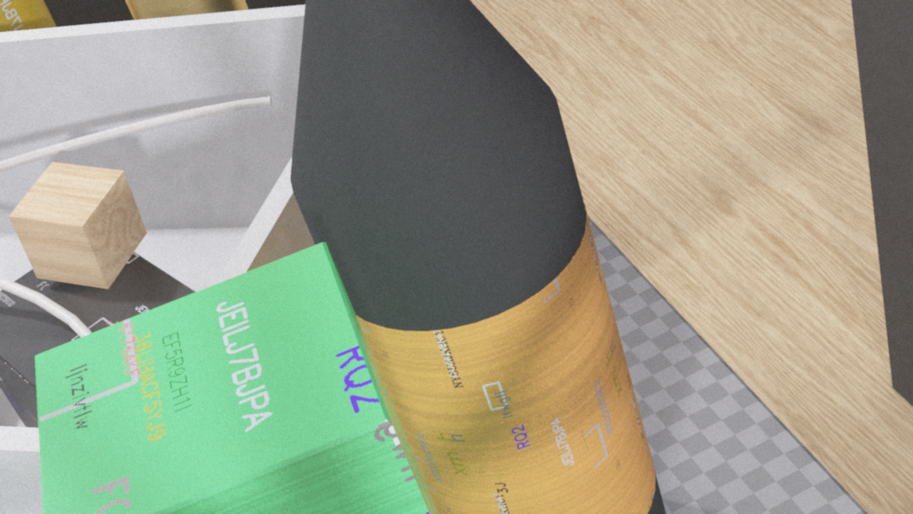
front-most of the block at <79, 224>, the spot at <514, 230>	the spot at <514, 230>
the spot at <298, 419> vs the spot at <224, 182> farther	the spot at <224, 182>
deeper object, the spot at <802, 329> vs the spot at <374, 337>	the spot at <802, 329>
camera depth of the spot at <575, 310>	15.5 inches
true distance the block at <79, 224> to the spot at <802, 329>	39.5 inches
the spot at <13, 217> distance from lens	21.8 inches
